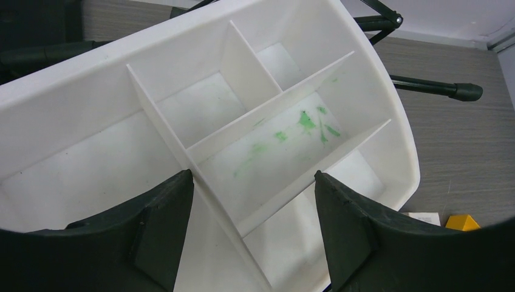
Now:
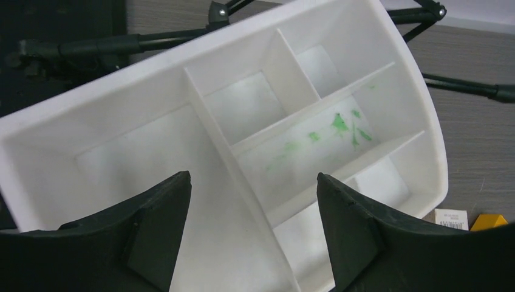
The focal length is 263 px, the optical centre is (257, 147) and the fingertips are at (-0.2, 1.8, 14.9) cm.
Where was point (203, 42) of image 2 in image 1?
[147, 34]
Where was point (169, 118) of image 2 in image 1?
[117, 128]
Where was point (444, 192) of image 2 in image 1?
[416, 181]
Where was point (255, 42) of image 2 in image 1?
[208, 37]
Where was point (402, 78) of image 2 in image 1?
[363, 67]
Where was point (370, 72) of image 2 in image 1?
[330, 64]
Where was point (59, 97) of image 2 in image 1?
out of view
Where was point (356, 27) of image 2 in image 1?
[312, 18]
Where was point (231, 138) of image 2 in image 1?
[187, 142]
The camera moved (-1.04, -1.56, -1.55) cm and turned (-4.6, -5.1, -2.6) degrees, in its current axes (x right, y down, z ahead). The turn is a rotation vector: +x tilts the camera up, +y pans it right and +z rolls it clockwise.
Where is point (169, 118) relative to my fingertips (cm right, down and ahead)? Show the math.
Same point in image 1: (117, 128)
Lens distortion: small
Corrected for the turn = (117, 128) rotated by (4.6, 5.1, 2.6) degrees = (146, 102)
Parallax in x = 146 − 169 = -23 px
Pixels from centre = 146 − 257 = -111 px
Depth = (focal length × move right − pixels from centre × move ahead) / parallax = (263 × (-1.04) − (-111) × (-1.55)) / (-23) = (-273.52 − 172.05) / (-23) = -445.57 / (-23) = 19.4 cm
Right of the camera = (x − centre x) × depth / focal length = (169 − 257) × 19.4 / 263 = -6.5 cm
Down from the camera = (y − centre y) × depth / focal length = (118 − 147) × 19.4 / 263 = -2.1 cm
Offset = (right, down, depth) − fingertips = (-6.5, -2.1, 19.4) − (-0.2, 1.8, 14.9) = (-6.3, -3.9, 4.5) cm
Is that point where the fingertips would close? no
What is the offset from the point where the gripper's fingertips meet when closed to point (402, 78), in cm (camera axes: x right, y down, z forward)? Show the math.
Same point in image 1: (363, 67)
Lens distortion: small
Corrected for the turn = (363, 67) rotated by (4.6, 5.1, 2.6) degrees = (399, 45)
Parallax in y = 45 − 78 = -33 px
Pixels from centre = 45 − 147 = -102 px
Depth = (focal length × move down − pixels from centre × move ahead) / parallax = (263 × (-1.56) − (-102) × (-1.55)) / (-33) = (-410.28 − 158.1) / (-33) = -568.38 / (-33) = 17.2 cm
Right of the camera = (x − centre x) × depth / focal length = (402 − 257) × 17.2 / 263 = 9.5 cm
Down from the camera = (y − centre y) × depth / focal length = (78 − 147) × 17.2 / 263 = -4.5 cm
Offset = (right, down, depth) − fingertips = (9.5, -4.5, 17.2) − (-0.2, 1.8, 14.9) = (9.7, -6.3, 2.3) cm
Is that point where the fingertips would close? no
